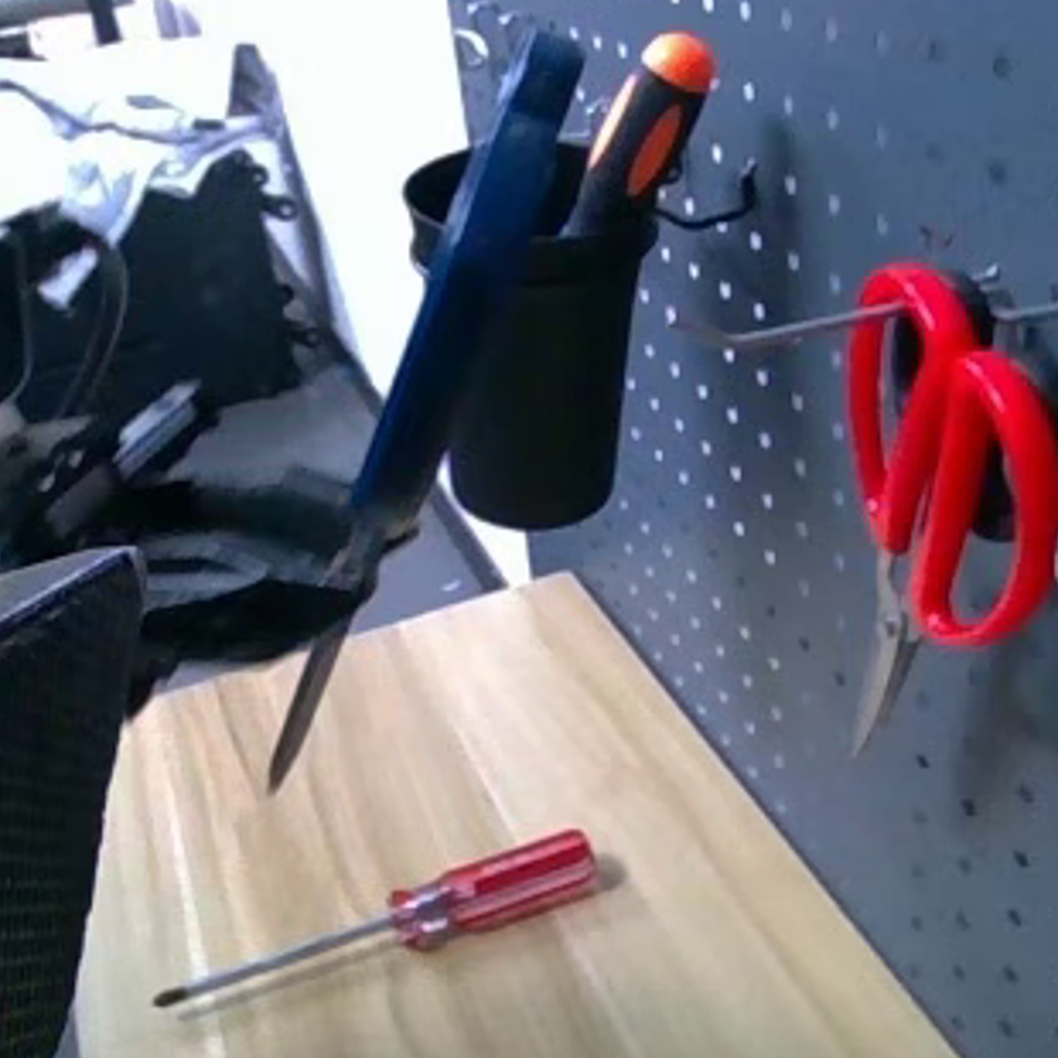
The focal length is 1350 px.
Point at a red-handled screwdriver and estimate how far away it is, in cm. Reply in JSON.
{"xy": [482, 895], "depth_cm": 53.2}
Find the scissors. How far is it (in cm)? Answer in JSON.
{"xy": [974, 462], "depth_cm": 29.9}
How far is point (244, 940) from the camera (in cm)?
53.7
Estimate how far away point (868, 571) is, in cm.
40.9
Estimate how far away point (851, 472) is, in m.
0.400
